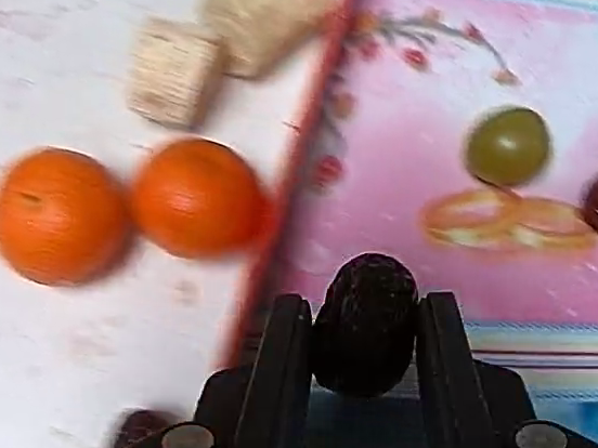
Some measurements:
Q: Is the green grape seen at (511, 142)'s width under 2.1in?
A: Yep
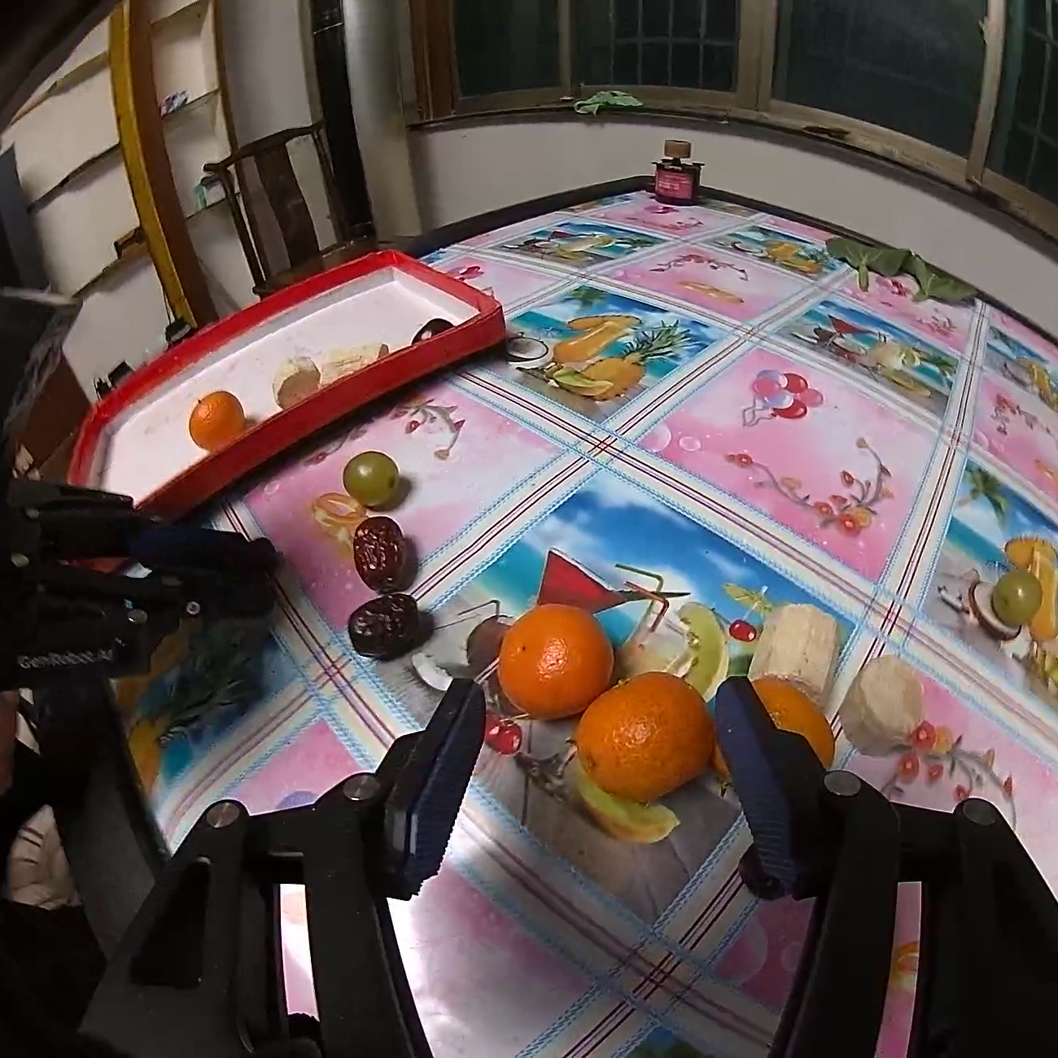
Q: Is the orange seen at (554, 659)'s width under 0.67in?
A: Nope
